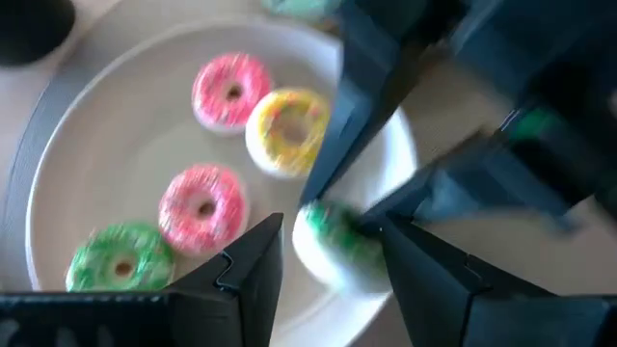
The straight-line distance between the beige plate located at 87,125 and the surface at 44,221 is 5.9 cm.
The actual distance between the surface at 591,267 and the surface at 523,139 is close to 14.3 cm.
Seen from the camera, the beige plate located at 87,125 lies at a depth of 18.6 cm.
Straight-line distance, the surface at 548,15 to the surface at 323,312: 14.2 cm.
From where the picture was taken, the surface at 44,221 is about 17.0 cm away.
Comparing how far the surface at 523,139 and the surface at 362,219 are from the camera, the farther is the surface at 362,219.
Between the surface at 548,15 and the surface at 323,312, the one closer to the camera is the surface at 548,15.
